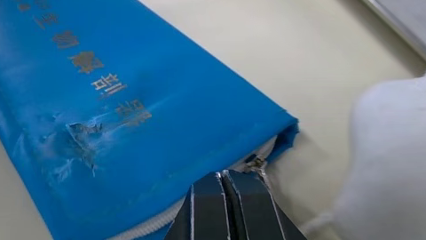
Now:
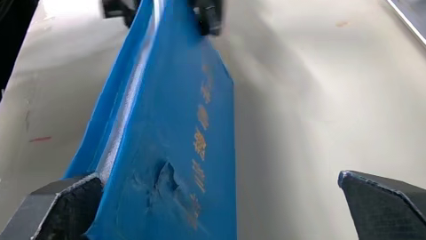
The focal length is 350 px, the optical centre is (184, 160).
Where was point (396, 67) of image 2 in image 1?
out of view
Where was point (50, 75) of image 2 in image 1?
out of view
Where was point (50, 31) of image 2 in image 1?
out of view
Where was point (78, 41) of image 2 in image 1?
out of view
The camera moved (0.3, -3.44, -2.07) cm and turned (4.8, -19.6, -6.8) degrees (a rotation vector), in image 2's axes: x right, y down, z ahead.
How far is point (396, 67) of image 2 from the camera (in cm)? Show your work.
In image 1: out of view, so can't triangulate
Estimated depth ~ 22.0 cm
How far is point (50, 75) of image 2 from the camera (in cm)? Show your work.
In image 1: out of view, so can't triangulate
Estimated depth ~ 30.3 cm
